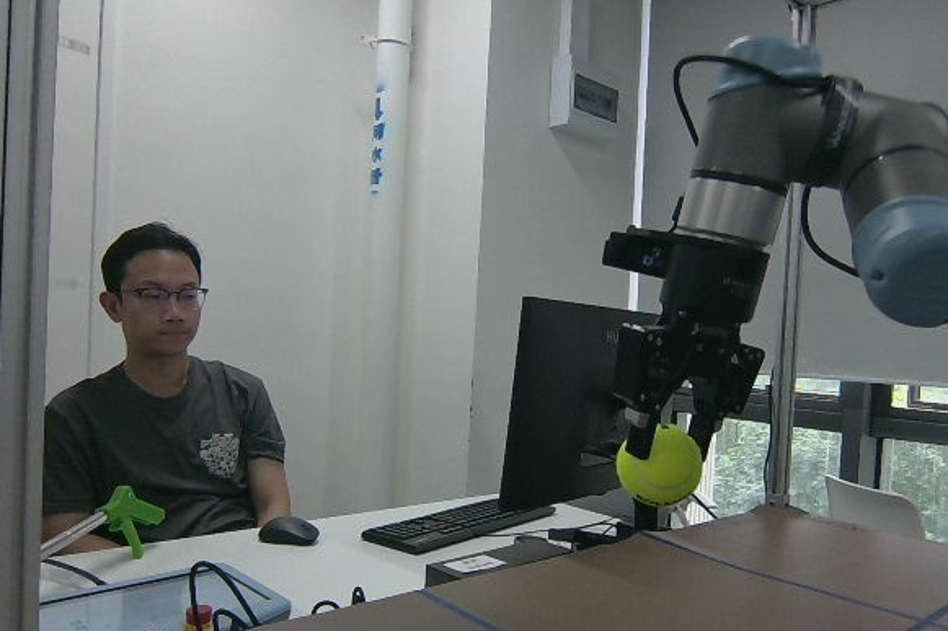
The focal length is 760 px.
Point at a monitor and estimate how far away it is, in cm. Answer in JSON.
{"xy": [567, 428], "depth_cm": 118.8}
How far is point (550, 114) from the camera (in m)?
2.687
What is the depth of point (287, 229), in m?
2.718
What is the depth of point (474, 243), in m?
2.514
